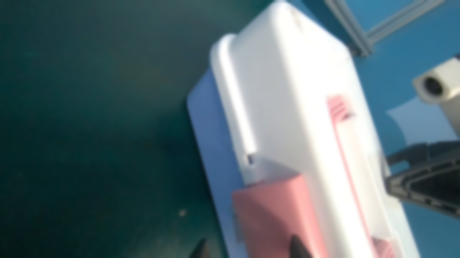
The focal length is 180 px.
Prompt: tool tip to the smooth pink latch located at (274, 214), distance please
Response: 1.8 centimetres, roughly.

